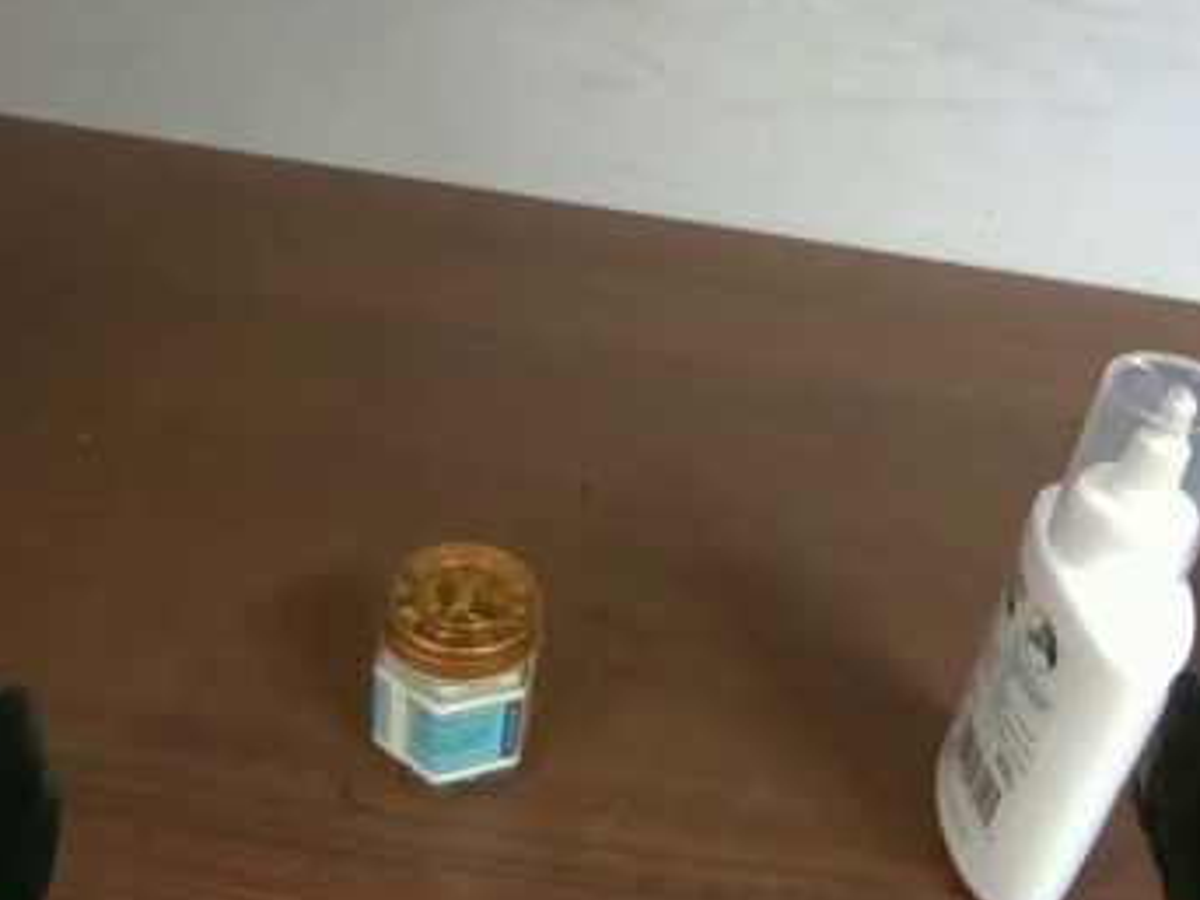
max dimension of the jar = 6.0 cm.
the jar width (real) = 3.7 cm.
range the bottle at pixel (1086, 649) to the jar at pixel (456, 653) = 13.9 cm.
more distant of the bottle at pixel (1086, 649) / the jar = The jar.
